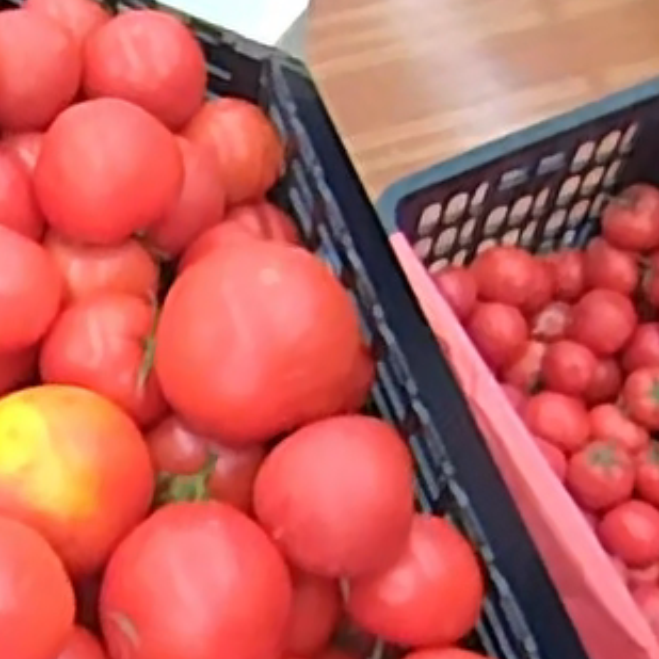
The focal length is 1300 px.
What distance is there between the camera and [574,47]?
1.81 m

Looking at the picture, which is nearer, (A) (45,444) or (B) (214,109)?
(A) (45,444)

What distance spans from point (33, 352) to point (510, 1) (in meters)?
1.44

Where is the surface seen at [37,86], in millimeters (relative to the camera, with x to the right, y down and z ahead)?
(-134, -111, 587)

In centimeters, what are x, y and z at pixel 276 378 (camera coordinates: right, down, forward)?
(-2.1, 1.9, 50.1)

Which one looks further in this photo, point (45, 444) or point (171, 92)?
point (171, 92)

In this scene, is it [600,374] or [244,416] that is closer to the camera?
[244,416]

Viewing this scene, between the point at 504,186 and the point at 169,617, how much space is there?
0.69 meters

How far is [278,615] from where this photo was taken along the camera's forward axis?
46.2 centimetres

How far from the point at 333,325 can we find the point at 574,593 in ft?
1.41

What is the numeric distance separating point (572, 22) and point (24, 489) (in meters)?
1.52

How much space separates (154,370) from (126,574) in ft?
0.33

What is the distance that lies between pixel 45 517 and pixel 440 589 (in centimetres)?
15.3

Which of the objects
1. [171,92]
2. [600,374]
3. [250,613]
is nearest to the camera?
[250,613]

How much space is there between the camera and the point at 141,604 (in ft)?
1.48

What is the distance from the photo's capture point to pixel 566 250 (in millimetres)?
1269

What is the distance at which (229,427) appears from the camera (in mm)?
508

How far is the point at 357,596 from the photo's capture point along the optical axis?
1.624 ft

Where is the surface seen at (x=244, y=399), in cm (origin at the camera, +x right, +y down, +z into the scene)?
(-3.3, 2.7, 50.4)

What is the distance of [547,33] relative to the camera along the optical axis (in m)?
1.81

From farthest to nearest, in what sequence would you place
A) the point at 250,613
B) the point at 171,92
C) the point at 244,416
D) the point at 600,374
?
1. the point at 600,374
2. the point at 171,92
3. the point at 244,416
4. the point at 250,613

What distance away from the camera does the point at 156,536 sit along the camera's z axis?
0.46m

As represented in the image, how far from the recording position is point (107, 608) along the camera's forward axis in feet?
1.47
